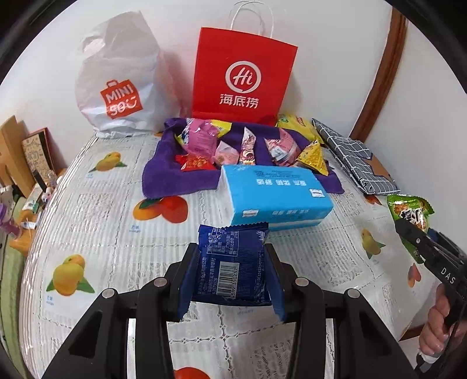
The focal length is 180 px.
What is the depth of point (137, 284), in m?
0.167
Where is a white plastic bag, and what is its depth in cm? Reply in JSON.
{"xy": [124, 91], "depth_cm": 28.1}
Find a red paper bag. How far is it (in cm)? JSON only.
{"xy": [242, 71], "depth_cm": 33.3}
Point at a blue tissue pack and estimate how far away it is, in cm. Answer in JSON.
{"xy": [286, 198], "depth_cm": 22.0}
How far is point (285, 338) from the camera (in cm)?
14.9
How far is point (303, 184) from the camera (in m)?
0.242
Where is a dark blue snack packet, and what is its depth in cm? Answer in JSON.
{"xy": [231, 266], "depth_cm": 10.7}
